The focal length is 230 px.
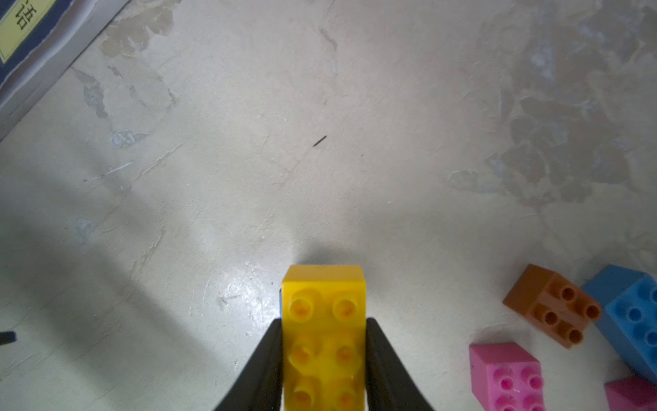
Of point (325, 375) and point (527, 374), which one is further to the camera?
point (527, 374)

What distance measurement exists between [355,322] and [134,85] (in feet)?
0.701

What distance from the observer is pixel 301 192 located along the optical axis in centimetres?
16.5

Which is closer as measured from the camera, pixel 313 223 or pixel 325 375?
pixel 325 375

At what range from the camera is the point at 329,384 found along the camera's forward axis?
8.9 centimetres

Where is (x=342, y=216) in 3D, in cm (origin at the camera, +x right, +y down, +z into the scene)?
(1.2, 0.9, 16.4)

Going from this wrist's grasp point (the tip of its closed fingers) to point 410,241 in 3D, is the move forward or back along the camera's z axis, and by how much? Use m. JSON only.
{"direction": "forward", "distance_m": 0.066}

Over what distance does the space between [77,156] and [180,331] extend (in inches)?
5.71

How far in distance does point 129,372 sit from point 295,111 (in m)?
0.219

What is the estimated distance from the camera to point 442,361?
16.2 centimetres

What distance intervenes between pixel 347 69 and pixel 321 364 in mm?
165

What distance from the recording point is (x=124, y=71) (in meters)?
0.171

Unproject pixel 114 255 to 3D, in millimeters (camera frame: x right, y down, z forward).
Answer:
(-157, 36, 172)

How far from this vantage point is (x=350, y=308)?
0.091m

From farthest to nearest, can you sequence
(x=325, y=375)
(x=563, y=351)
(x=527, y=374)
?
(x=563, y=351), (x=527, y=374), (x=325, y=375)

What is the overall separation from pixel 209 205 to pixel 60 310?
0.138 meters

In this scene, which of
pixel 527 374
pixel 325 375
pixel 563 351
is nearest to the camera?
pixel 325 375

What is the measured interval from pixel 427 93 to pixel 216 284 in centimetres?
19.7

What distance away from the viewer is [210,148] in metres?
0.168

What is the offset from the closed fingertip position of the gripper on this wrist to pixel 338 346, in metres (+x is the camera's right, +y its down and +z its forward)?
(0.005, 0.001, -0.005)

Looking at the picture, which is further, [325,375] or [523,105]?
[523,105]

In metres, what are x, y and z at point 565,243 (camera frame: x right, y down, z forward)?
(0.164, 0.025, 0.156)

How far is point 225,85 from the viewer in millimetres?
168

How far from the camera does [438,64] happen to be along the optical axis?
0.161m

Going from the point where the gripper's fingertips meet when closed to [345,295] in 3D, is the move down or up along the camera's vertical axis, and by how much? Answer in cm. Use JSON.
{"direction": "up", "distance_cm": 1.7}

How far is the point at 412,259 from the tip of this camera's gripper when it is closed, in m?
0.091

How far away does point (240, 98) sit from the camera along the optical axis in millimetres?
167
